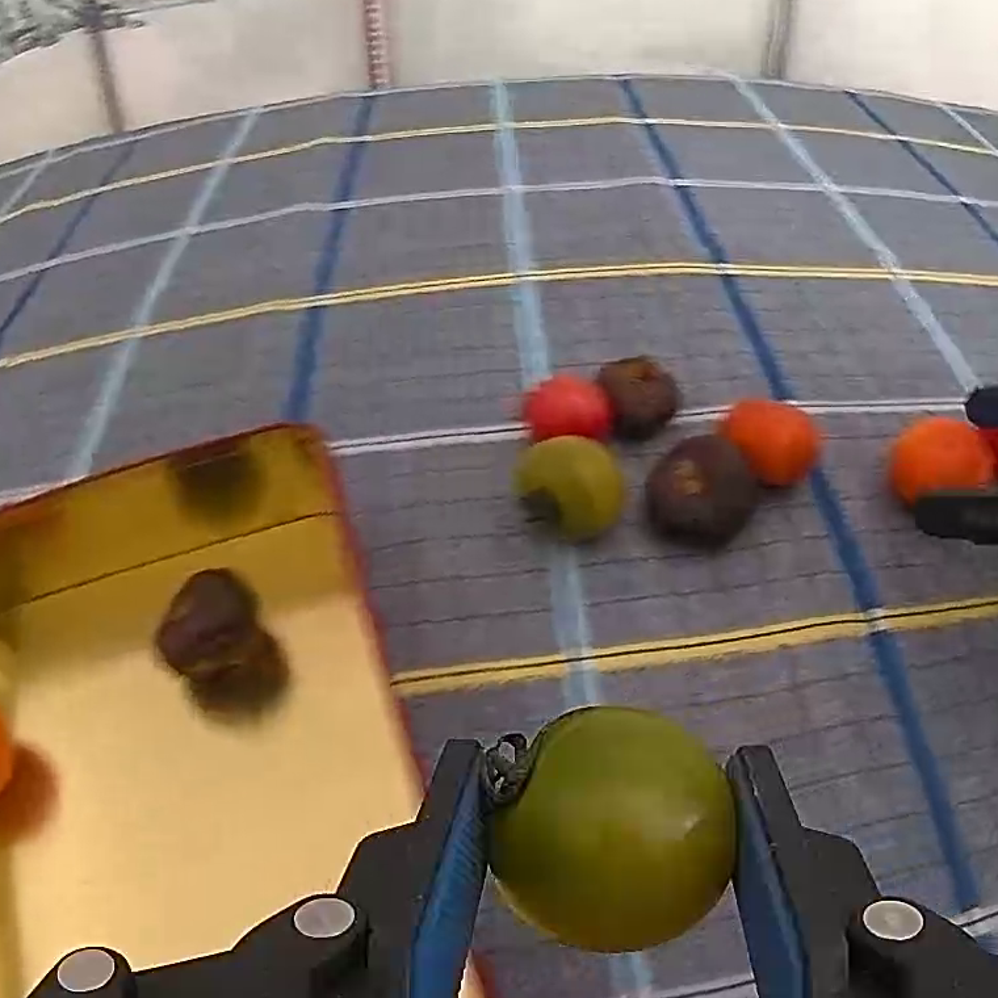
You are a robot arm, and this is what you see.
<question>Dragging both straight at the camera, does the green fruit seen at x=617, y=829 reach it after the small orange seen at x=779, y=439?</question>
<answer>no</answer>
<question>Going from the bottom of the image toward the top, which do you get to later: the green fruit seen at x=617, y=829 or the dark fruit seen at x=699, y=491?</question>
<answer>the dark fruit</answer>
